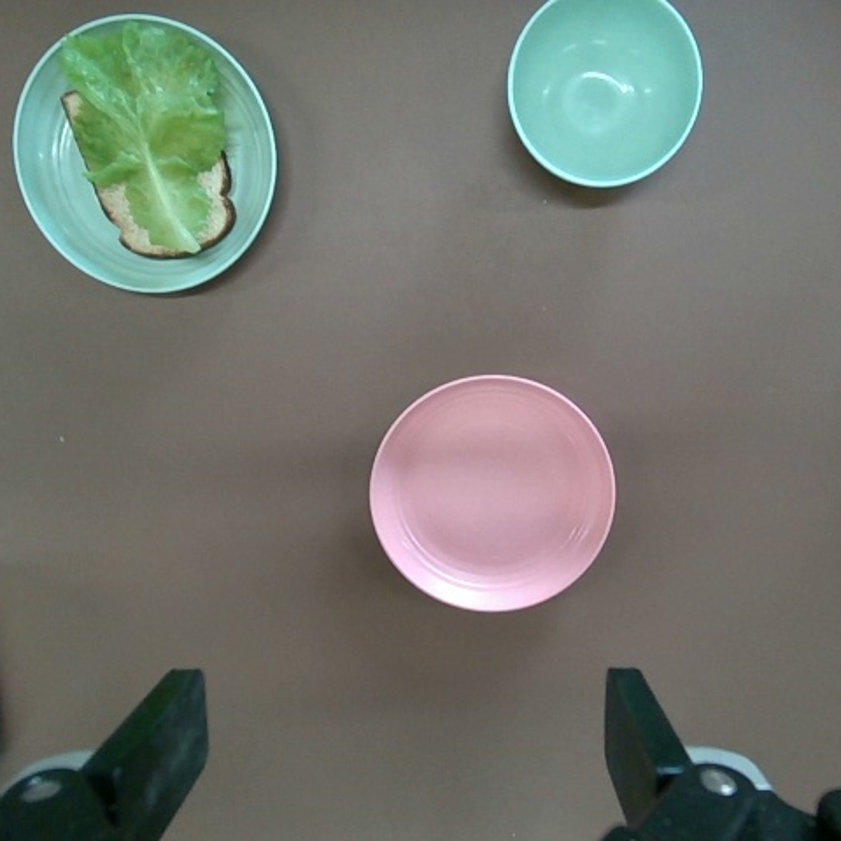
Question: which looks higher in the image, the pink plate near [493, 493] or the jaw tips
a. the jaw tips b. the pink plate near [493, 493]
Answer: b.

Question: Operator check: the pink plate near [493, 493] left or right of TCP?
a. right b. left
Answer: a.

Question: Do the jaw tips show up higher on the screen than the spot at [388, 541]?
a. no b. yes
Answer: a.

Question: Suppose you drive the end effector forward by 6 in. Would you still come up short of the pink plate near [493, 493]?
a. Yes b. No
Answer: a.

